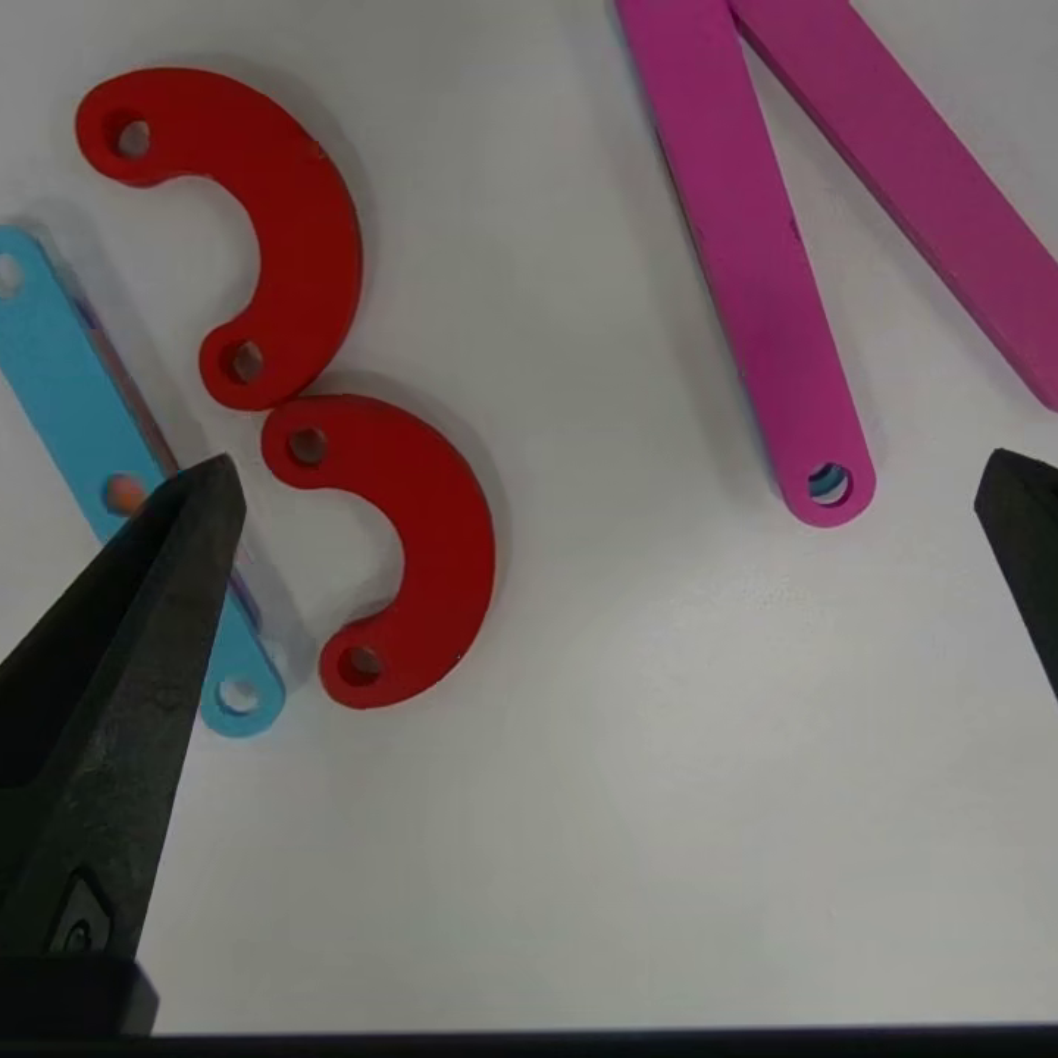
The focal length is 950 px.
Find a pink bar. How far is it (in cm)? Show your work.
Position in the image: (819, 46)
Opposite edges: (896, 222), (974, 159)
Size in pixels = √((974 - 896)² + (222 - 159)²) = 100 px
True size ≈ 2.0 cm
Depth = focal length × true size / size in pixels = 950 × 2.0 / 100 = 19.0 cm
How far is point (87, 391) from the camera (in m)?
0.197
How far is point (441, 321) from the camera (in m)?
0.205
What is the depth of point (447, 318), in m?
0.205
